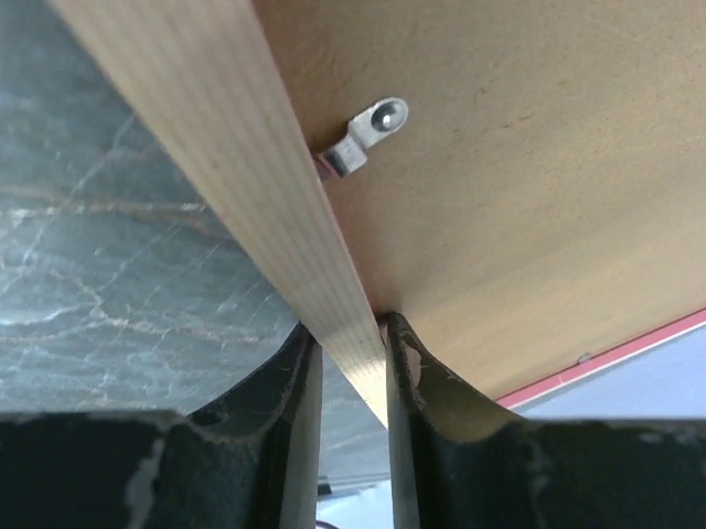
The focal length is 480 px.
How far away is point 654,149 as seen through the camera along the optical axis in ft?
0.422

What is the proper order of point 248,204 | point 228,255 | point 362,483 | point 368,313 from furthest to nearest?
point 362,483
point 368,313
point 228,255
point 248,204

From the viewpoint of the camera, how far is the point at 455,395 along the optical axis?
0.280 feet

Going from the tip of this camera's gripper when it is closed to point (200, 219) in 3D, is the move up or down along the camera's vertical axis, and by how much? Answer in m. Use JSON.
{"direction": "up", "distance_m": 0.028}

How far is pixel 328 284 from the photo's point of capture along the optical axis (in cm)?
11.3

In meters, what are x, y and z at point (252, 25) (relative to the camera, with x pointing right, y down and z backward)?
(-0.013, -0.030, -0.061)

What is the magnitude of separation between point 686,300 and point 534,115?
262mm

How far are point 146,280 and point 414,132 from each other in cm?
6.6

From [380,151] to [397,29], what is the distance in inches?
0.99

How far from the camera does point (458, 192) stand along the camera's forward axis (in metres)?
0.115

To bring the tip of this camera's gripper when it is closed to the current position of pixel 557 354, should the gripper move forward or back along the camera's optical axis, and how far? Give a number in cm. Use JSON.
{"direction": "forward", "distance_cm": 14.3}

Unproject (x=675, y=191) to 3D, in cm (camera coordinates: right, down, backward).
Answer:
(10.7, -2.4, -15.5)

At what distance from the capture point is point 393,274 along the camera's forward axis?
0.138 metres

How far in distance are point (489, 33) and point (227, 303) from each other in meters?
0.087

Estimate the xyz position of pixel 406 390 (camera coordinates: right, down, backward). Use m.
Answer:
(0.010, 0.024, -0.090)

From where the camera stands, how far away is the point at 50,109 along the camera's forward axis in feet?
0.216

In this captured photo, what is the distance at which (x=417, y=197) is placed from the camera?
11.1cm

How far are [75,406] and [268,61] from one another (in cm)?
12.9

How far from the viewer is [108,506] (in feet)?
0.103

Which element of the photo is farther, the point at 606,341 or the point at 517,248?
the point at 606,341

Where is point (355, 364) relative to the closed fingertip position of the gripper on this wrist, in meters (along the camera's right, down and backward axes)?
(0.001, 0.014, -0.007)

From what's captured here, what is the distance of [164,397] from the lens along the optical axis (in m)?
0.162

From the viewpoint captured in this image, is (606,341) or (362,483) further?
(362,483)

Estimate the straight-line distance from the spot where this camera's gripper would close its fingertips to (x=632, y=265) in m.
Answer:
0.133

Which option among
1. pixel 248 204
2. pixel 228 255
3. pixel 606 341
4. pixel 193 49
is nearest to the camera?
pixel 193 49

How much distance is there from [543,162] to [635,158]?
0.034 meters
